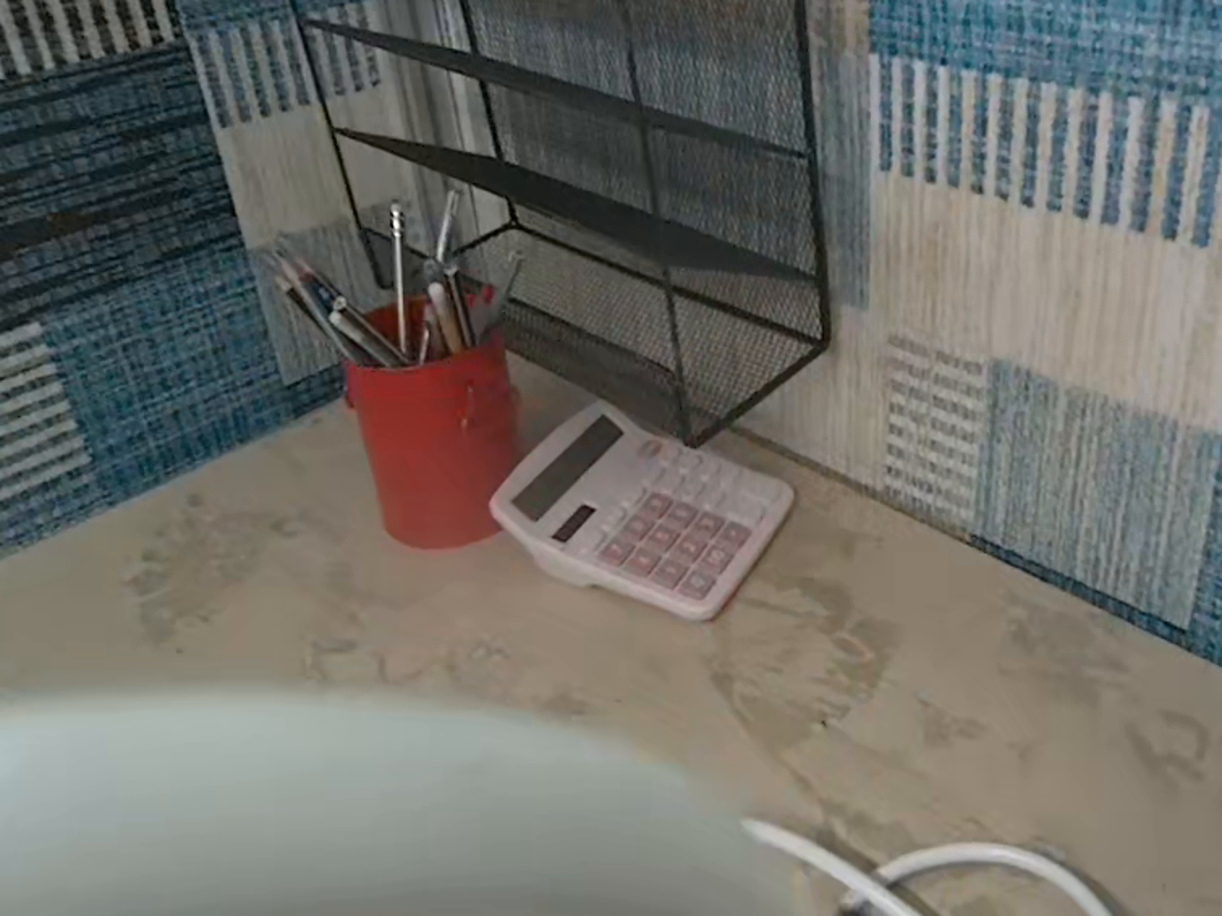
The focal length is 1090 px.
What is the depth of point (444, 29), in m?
0.808
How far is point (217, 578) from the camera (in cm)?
64.8
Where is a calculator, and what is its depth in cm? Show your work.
Pixel: (646, 517)
Endpoints: (520, 464), (752, 564)
Apparent size = √((752 - 520)² + (564 - 464)²) = 253 px
Real size ≈ 15.1 cm
Depth = focal length · real size / apparent size = 1090 · 15.1 / 253 = 65.1 cm
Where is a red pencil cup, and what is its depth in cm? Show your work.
Pixel: (441, 415)
Endpoints: (423, 364), (466, 542)
Apparent size = √((466 - 423)² + (542 - 364)²) = 183 px
Real size ≈ 10.8 cm
Depth = focal length · real size / apparent size = 1090 · 10.8 / 183 = 64.3 cm
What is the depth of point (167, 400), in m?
0.800
